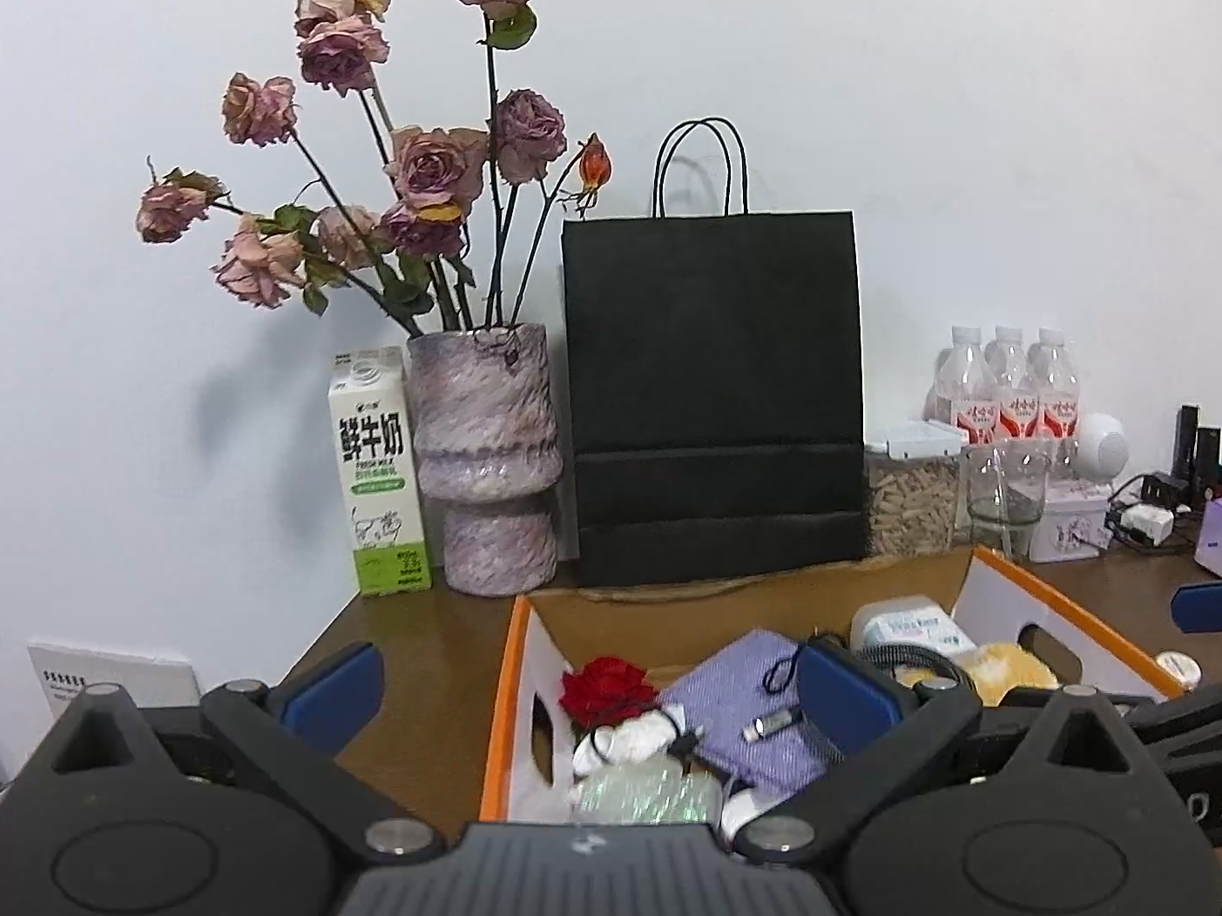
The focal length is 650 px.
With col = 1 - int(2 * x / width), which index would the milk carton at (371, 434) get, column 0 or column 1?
column 1
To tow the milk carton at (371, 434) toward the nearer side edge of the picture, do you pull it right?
no
